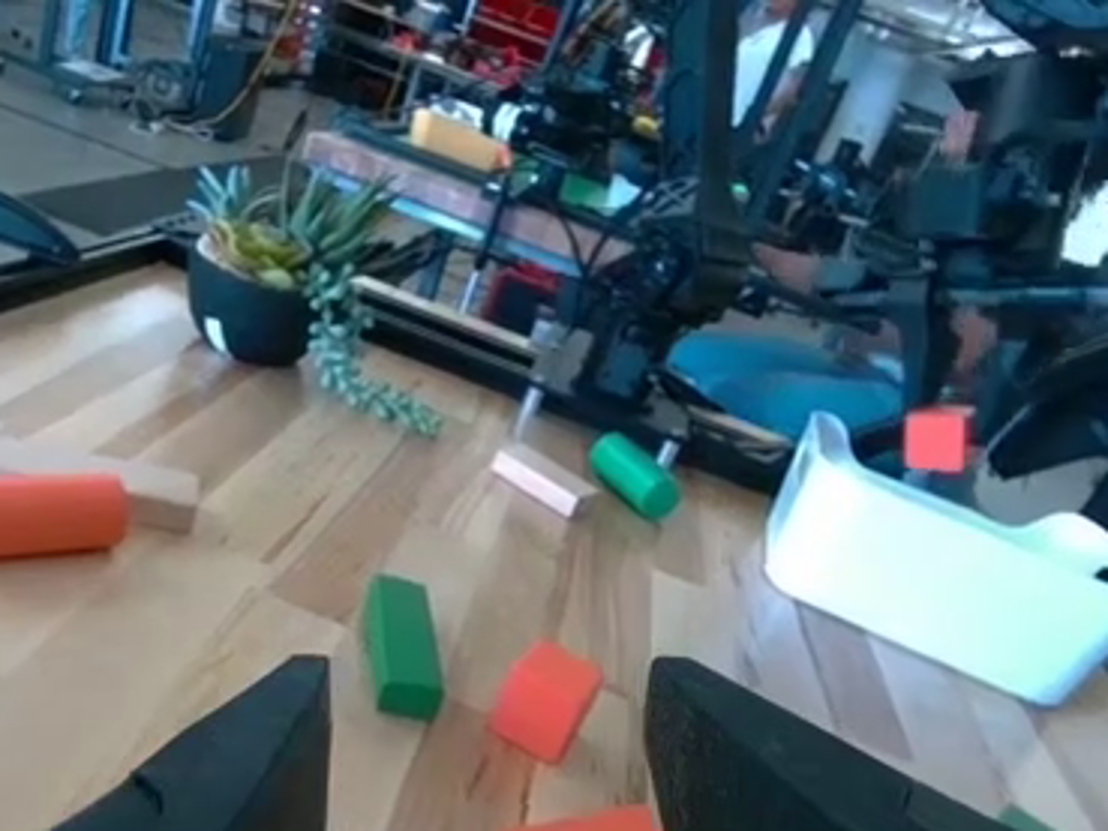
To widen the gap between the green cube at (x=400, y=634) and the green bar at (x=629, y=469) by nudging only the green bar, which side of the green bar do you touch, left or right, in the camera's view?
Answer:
Left.
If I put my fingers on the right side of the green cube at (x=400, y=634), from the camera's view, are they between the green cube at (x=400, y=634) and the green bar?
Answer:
Yes.
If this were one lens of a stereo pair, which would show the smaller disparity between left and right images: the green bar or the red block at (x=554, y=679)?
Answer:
The green bar.
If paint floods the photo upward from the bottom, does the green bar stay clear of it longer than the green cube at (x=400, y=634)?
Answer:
Yes.
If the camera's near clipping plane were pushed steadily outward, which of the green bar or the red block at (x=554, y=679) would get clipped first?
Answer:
The red block.
